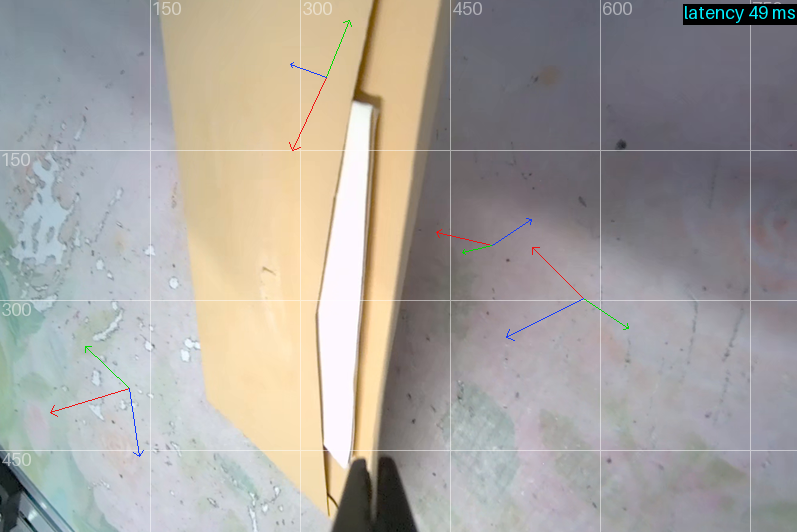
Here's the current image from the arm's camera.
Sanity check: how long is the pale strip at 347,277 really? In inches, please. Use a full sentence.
The physical length of the pale strip at 347,277 comes to roughly 5 inches.
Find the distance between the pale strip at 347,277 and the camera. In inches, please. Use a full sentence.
The camera is separated from the pale strip at 347,277 by 5 inches.
